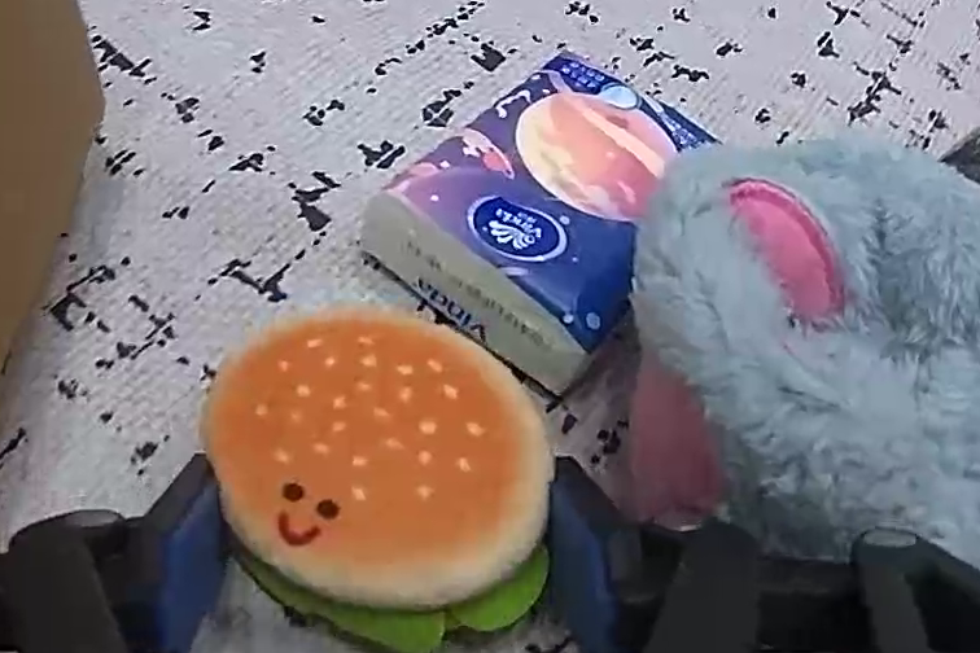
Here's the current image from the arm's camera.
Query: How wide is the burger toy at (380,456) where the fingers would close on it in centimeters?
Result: 4.5 centimetres
